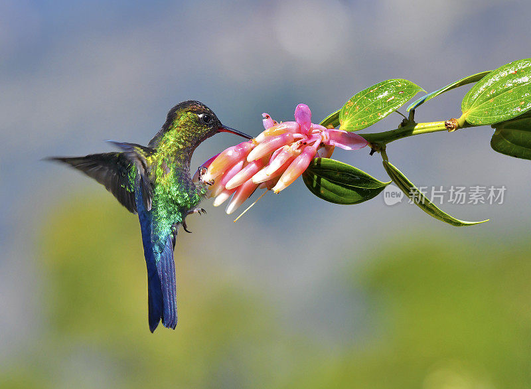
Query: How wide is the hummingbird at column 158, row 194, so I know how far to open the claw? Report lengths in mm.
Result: 61 millimeters
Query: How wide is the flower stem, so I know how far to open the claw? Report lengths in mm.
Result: 4 millimeters
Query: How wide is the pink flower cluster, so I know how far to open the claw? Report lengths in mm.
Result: 28 millimeters
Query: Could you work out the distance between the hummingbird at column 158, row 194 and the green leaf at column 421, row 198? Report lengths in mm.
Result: 101 millimeters
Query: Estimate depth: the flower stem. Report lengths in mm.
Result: 268 millimeters
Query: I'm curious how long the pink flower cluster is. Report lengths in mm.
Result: 58 millimeters
